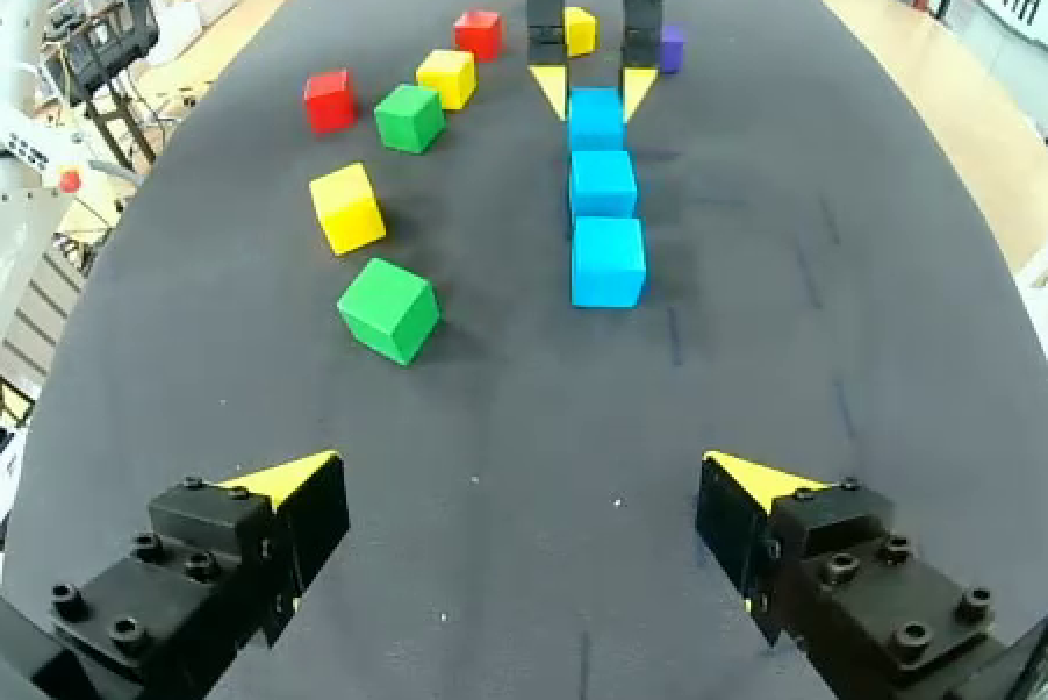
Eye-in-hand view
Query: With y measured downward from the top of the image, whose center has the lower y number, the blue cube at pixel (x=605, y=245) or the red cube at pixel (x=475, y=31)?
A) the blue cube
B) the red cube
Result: B) the red cube
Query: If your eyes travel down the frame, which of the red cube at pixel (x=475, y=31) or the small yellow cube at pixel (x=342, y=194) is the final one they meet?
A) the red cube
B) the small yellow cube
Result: B) the small yellow cube
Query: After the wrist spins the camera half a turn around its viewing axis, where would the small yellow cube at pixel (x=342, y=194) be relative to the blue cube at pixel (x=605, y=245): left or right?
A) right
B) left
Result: A) right
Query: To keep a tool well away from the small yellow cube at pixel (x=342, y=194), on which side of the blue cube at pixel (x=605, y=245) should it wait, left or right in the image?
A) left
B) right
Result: B) right
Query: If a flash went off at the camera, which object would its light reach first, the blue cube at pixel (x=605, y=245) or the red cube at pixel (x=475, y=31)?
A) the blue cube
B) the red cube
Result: A) the blue cube
